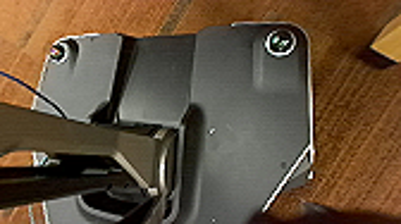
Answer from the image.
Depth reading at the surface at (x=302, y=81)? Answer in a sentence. The surface at (x=302, y=81) sits 0.400 metres from the camera.
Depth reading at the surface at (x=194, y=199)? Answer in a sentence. The surface at (x=194, y=199) sits 0.382 metres from the camera.
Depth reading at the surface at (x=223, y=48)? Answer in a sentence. The surface at (x=223, y=48) sits 0.448 metres from the camera.
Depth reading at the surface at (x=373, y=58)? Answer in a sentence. The surface at (x=373, y=58) sits 0.623 metres from the camera.
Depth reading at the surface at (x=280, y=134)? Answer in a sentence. The surface at (x=280, y=134) sits 0.388 metres from the camera.
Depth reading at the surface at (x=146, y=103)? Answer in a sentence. The surface at (x=146, y=103) sits 0.486 metres from the camera.
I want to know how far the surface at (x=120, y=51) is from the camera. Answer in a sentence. From the viewpoint of this photo, the surface at (x=120, y=51) is 0.522 metres away.
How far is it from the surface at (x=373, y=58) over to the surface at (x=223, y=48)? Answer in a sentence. From the surface at (x=373, y=58) to the surface at (x=223, y=48) it is 0.489 metres.
